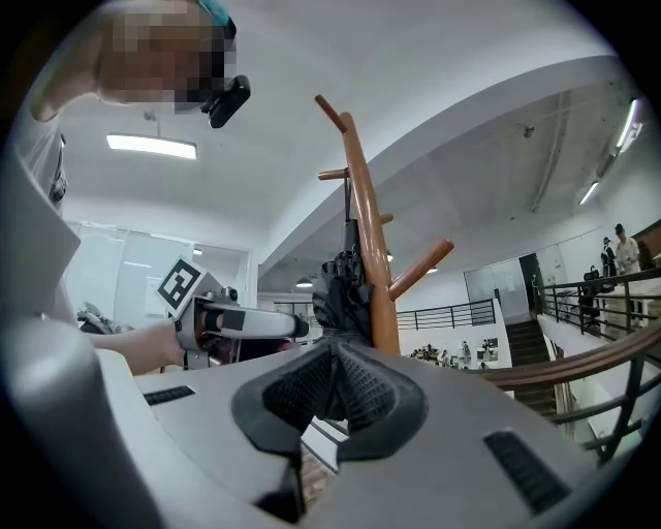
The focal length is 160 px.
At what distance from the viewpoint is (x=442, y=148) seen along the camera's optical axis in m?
1.928

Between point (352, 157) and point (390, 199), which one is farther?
point (390, 199)

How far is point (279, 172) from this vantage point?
2.518 metres

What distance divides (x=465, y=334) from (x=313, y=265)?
6.192 m

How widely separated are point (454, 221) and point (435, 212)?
0.901 meters

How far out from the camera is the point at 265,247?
2.726 m

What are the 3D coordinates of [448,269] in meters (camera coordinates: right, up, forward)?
(4.383, -0.195, 5.145)

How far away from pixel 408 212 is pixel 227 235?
3.961 m

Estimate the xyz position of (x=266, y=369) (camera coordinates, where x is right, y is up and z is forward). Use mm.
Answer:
(-30, -48, 60)

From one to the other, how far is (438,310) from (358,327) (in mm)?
6740

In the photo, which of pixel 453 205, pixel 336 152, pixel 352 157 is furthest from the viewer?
pixel 453 205

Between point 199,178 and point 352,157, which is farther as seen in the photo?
point 199,178

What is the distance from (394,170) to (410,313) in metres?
6.510

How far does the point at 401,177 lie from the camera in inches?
101.72

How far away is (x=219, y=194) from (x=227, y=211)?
395mm

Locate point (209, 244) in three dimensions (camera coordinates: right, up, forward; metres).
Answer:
(-2.256, 0.357, 2.379)

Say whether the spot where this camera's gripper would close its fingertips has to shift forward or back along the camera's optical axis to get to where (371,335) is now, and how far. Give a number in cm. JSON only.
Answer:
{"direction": "forward", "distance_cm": 7.2}

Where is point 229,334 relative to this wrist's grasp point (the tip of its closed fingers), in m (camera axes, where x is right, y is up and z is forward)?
(-0.096, -0.017, 0.024)

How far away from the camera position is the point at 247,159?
217.7cm

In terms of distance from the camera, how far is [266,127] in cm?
175.1

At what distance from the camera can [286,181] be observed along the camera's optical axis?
2.431 metres

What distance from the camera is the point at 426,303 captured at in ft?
18.630

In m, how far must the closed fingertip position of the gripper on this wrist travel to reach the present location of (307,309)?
6.433

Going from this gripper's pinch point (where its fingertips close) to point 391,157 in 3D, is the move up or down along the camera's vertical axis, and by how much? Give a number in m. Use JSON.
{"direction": "up", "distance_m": 0.785}

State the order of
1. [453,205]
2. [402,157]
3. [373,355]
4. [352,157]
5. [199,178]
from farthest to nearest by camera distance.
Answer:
1. [453,205]
2. [199,178]
3. [402,157]
4. [352,157]
5. [373,355]

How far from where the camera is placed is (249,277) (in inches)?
103.28
